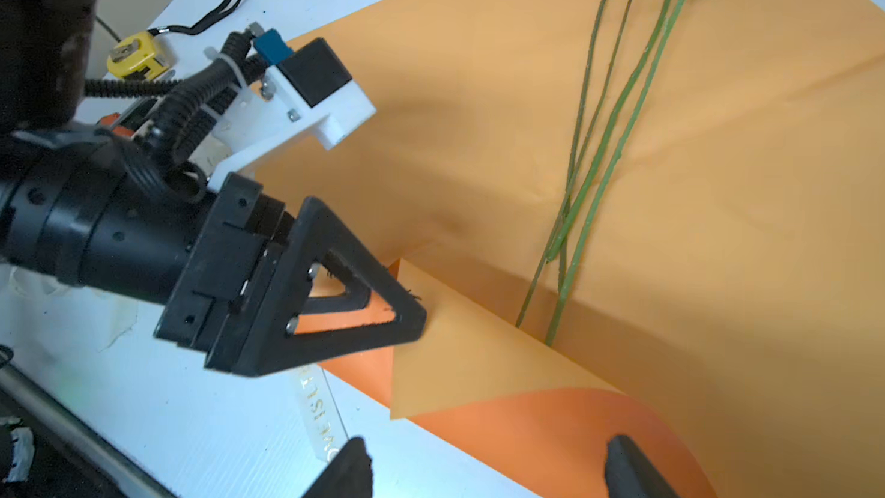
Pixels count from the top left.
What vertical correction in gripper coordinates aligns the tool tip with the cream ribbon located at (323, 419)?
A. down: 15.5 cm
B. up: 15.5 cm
A
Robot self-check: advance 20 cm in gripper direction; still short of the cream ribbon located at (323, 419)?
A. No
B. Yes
A
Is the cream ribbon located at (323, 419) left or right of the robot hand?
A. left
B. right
A
